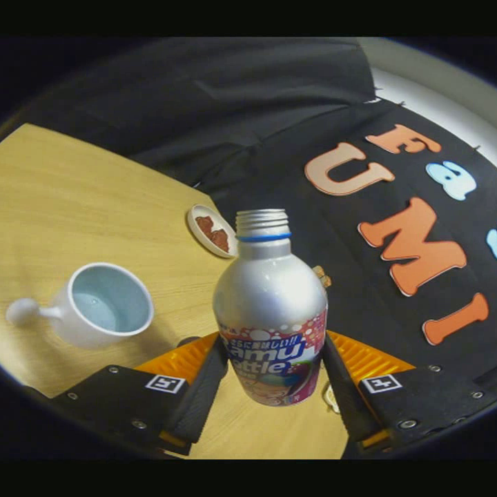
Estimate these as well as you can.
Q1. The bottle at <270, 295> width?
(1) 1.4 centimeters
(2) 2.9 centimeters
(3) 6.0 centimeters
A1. (3) 6.0 centimeters

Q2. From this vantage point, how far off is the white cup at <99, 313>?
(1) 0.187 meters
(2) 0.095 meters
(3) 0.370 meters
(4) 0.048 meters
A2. (1) 0.187 meters

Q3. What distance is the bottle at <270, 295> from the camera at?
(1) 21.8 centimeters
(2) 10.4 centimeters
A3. (2) 10.4 centimeters

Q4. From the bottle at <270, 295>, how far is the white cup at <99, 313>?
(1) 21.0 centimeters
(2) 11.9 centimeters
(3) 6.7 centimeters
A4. (1) 21.0 centimeters

